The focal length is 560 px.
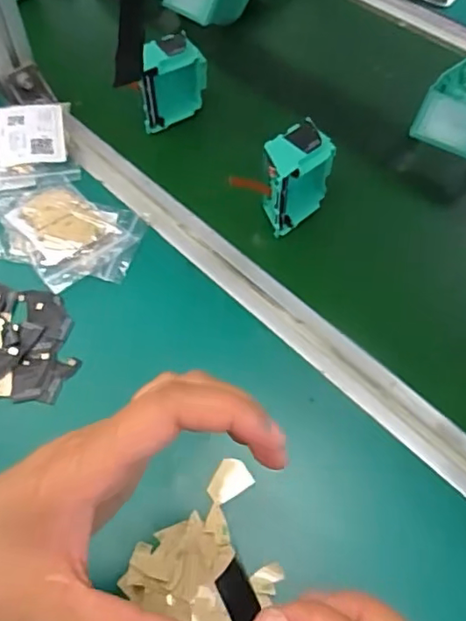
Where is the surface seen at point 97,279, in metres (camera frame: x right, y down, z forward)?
(-0.111, -0.026, 0.460)

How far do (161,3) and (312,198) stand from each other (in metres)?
0.366

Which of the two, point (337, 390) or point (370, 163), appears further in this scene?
point (370, 163)

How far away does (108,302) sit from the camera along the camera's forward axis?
1.492ft

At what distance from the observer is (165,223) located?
0.500 meters

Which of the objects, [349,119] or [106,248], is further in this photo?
[349,119]

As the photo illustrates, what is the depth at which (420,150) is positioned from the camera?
22.08 inches

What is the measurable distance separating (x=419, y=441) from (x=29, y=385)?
0.281 m

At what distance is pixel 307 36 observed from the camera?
681mm

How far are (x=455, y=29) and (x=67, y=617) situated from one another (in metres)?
0.733

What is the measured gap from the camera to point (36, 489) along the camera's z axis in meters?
0.208

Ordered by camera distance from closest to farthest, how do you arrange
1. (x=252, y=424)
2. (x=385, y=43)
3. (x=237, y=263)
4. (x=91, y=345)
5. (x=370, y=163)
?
(x=252, y=424)
(x=91, y=345)
(x=237, y=263)
(x=370, y=163)
(x=385, y=43)

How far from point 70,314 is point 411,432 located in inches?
10.71

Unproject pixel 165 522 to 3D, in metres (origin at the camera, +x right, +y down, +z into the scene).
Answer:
(-0.043, 0.136, 0.364)

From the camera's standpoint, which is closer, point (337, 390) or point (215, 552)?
point (215, 552)

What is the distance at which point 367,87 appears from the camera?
0.628m

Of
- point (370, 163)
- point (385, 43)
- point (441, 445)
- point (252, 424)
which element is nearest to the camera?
point (252, 424)

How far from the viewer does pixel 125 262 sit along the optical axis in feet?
1.533

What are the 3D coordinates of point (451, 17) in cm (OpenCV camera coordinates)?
(27.7, -37.1, 69.4)

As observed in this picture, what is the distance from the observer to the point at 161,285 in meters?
0.464

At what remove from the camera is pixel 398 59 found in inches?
25.53

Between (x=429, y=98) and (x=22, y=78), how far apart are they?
40.9 cm

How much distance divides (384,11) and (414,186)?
1.004ft
